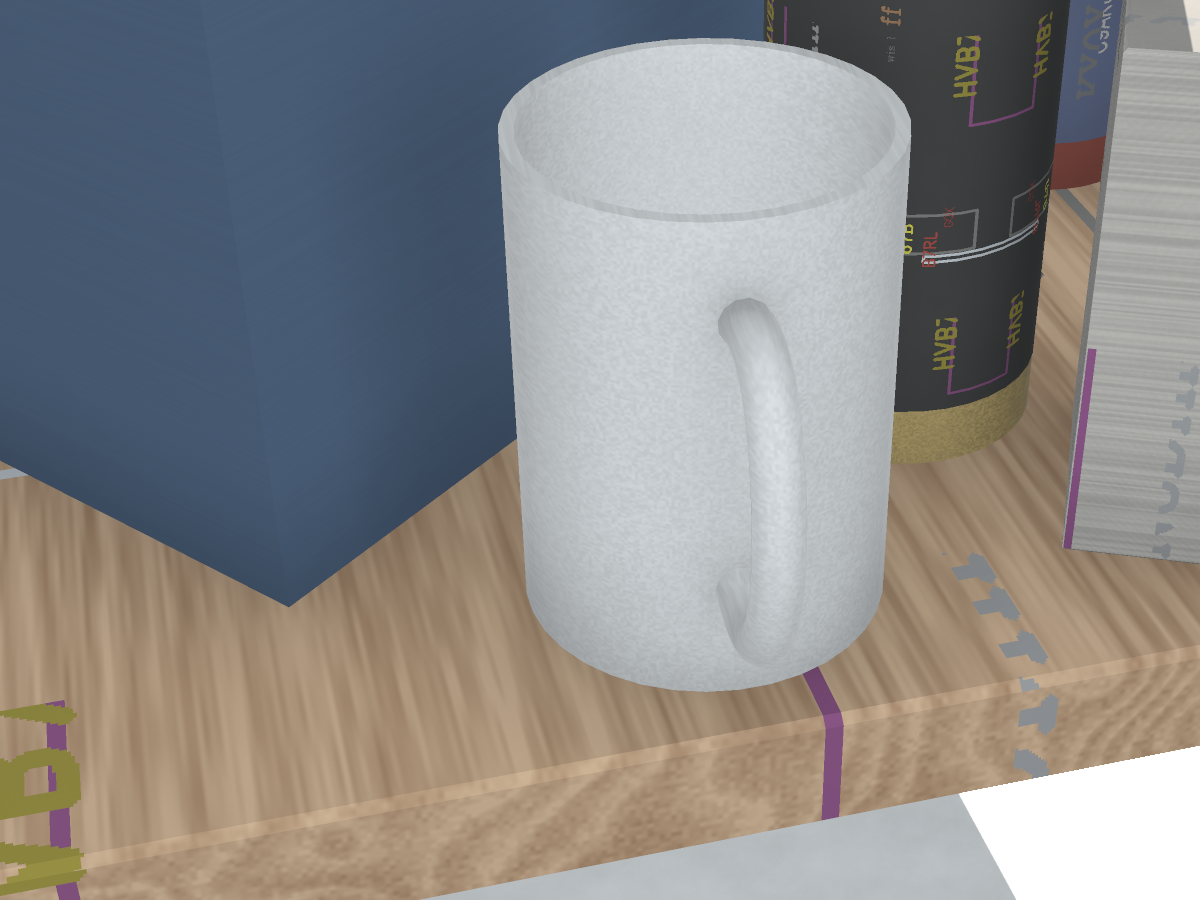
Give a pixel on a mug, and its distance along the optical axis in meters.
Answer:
(672, 338), 0.384 meters

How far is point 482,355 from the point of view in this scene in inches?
19.19

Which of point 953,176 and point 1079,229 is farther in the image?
point 1079,229

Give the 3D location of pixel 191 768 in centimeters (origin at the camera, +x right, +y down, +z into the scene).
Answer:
(-8.2, 6.4, 41.9)

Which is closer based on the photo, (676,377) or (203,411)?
(676,377)

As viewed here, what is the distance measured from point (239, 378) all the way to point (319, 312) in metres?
0.022

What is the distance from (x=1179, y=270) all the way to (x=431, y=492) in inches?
6.96

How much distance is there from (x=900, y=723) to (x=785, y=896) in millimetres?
1057

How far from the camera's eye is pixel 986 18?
43.4 centimetres

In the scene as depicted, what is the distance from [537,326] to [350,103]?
63mm

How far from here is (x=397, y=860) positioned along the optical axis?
16.45 inches

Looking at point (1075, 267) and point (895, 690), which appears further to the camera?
point (1075, 267)

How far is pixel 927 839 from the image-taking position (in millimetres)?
1494

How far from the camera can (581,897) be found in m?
1.458

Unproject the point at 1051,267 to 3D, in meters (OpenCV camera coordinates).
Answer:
(0.124, -0.050, 0.572)

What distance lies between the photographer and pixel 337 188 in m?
0.426

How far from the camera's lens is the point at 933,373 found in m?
0.483

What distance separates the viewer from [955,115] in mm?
446
